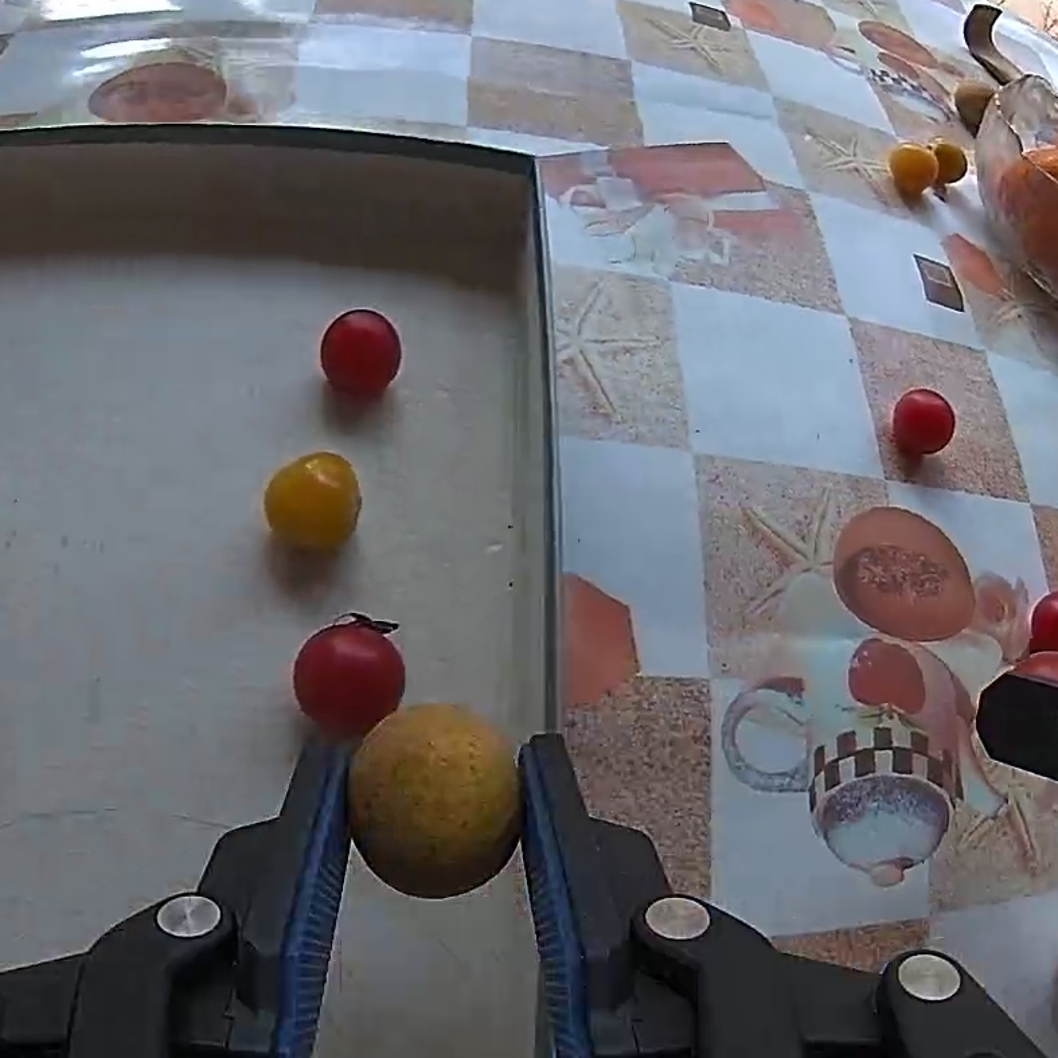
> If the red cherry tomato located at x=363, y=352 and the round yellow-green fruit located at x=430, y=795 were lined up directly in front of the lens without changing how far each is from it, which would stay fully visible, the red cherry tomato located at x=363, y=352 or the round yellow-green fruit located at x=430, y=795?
the round yellow-green fruit
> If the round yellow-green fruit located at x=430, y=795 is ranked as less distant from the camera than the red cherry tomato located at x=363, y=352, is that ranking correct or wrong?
correct
